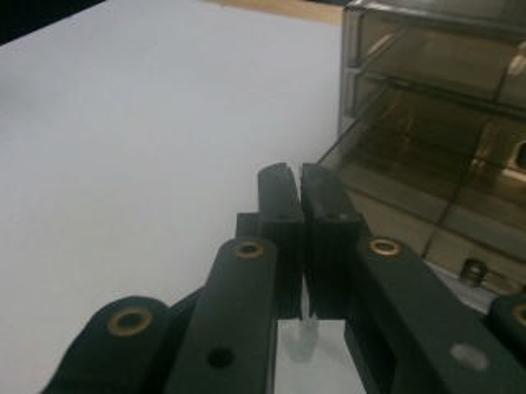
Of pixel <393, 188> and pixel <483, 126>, pixel <393, 188> is lower.
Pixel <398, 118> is 0.048 m above the table.
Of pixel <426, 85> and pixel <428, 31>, pixel <428, 31> is higher.
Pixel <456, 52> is 0.090 m above the table.
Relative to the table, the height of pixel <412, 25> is 0.098 m.
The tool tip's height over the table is 0.085 m.
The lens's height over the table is 0.172 m.
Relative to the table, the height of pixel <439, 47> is 0.091 m.
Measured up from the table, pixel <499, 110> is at 0.068 m.
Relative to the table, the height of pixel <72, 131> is 0.000 m.
